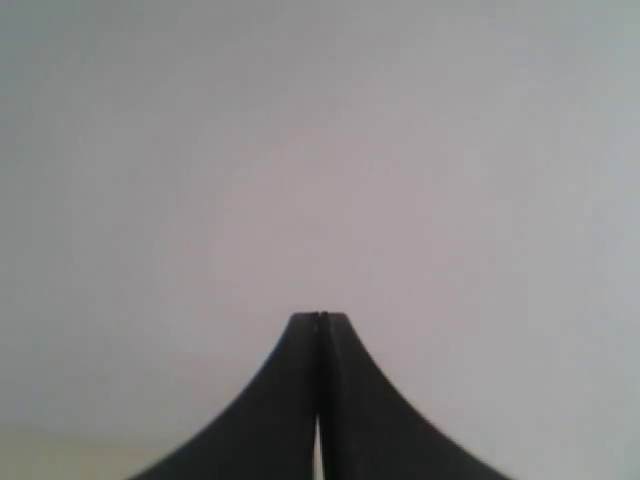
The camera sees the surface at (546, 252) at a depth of 597 millimetres.
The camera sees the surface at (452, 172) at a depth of 556 millimetres.
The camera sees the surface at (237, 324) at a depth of 558 millimetres.
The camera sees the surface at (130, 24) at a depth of 491 millimetres.
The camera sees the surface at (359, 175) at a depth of 541 millimetres.
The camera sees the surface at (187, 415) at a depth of 576 millimetres.
